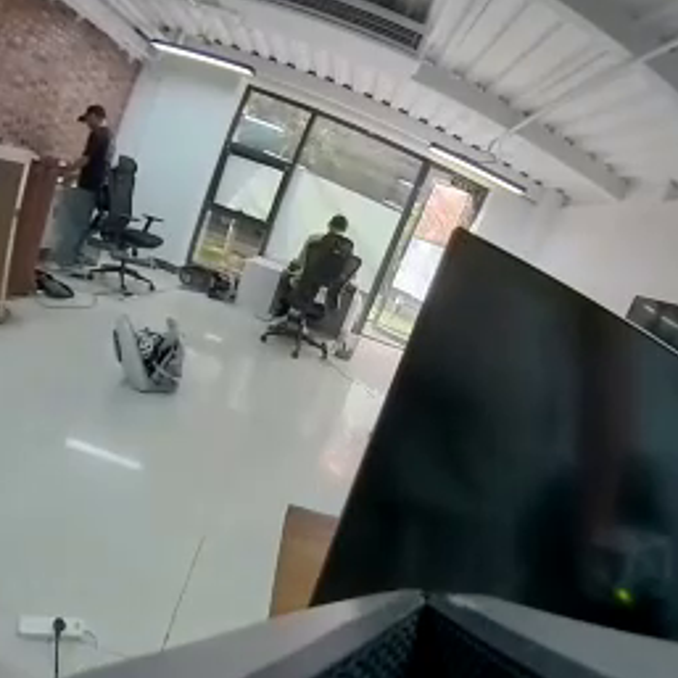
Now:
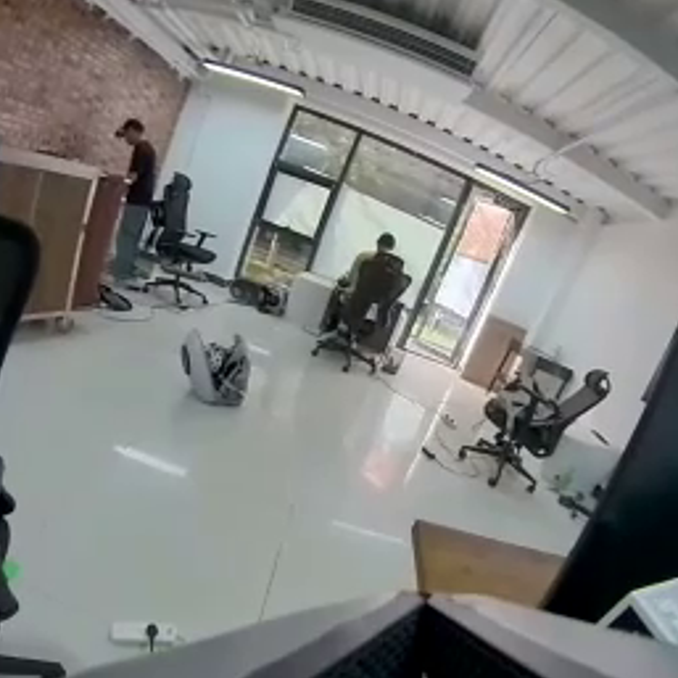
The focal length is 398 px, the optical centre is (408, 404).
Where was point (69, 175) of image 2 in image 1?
[1, 159]
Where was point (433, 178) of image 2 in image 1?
[392, 160]
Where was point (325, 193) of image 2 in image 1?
[279, 176]
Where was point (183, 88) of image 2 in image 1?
[133, 70]
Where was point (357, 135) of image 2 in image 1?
[312, 116]
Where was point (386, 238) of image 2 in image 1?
[338, 220]
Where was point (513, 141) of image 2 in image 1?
[468, 120]
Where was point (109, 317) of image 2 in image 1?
[48, 306]
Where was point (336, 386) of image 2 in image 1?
[287, 373]
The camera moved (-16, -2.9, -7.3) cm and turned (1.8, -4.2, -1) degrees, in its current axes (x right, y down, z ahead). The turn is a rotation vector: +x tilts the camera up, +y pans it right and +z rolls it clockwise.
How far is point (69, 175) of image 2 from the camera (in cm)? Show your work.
Same point in image 1: (1, 159)
Lens distortion: too large to triangulate
Estimated depth ≈ 155.6 cm
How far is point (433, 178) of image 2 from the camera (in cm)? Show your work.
Same point in image 1: (392, 160)
Lens distortion: too large to triangulate
Estimated depth ≈ 475.6 cm
